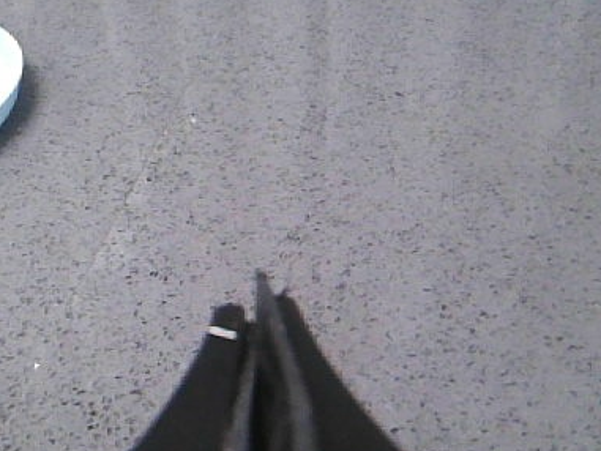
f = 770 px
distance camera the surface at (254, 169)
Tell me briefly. Seen from the camera, the surface at (254, 169) lies at a depth of 389mm.
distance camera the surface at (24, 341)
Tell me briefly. Seen from the camera, the surface at (24, 341) lies at a depth of 307mm.
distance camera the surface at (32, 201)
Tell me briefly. Seen from the camera, the surface at (32, 201) lies at a depth of 370mm.
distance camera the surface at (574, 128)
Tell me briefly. Seen from the camera, the surface at (574, 128) lies at a depth of 417mm.
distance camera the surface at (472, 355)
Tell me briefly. Seen from the camera, the surface at (472, 355) lies at a depth of 305mm.
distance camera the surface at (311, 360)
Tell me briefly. Seen from the camera, the surface at (311, 360) lies at a depth of 96mm.
